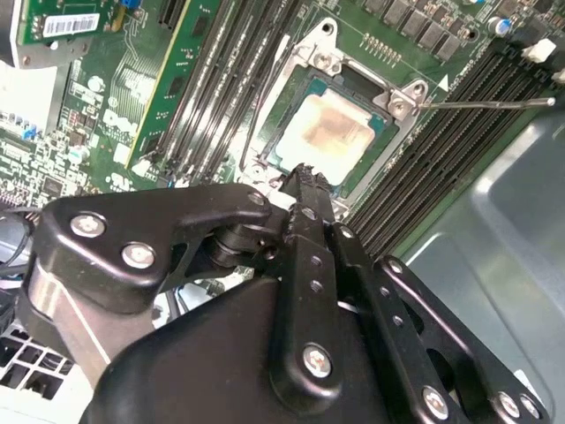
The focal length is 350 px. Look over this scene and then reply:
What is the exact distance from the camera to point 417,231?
0.732 ft

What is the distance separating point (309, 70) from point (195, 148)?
7.6cm

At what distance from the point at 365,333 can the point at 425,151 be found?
0.465ft

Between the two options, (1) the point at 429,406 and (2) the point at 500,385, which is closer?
(1) the point at 429,406

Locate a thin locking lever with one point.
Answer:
(493,104)

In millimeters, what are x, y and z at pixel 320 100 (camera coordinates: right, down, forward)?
(20, -56, 177)

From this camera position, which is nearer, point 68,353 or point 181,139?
point 68,353

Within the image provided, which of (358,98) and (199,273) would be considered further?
(358,98)

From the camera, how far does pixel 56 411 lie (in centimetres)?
21.2

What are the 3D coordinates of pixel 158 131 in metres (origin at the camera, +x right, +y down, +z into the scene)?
(-0.063, -0.041, 0.181)

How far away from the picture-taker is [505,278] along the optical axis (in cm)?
16.0

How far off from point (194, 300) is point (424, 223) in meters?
0.18

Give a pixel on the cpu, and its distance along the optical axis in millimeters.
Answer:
(328, 133), 186 millimeters

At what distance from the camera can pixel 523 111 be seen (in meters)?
0.18

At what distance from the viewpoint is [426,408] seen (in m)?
0.06

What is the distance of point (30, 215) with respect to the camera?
231 millimetres

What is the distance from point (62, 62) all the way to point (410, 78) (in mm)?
160

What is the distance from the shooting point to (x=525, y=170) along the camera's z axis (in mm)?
182

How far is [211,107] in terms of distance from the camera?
0.19 m
